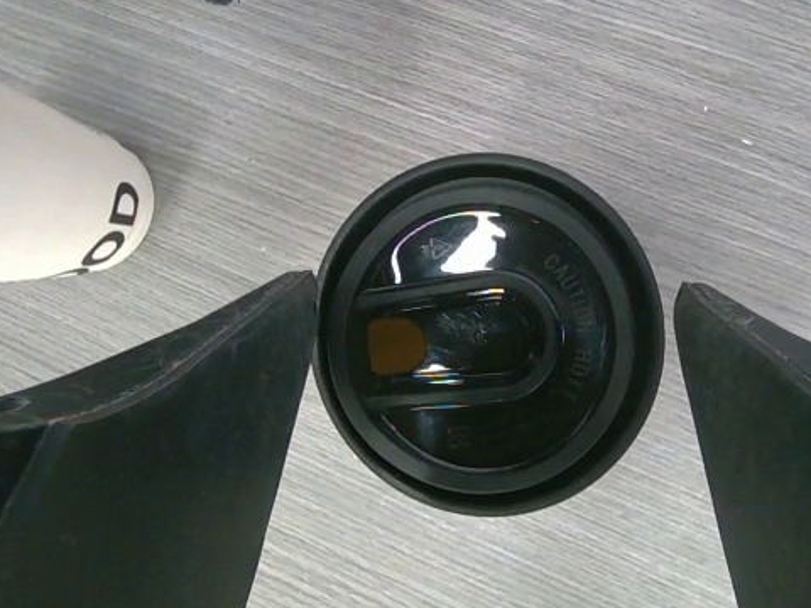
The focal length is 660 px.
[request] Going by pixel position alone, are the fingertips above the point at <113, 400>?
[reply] yes
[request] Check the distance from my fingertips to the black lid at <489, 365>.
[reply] around 15 mm
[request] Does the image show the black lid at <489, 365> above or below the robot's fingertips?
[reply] below
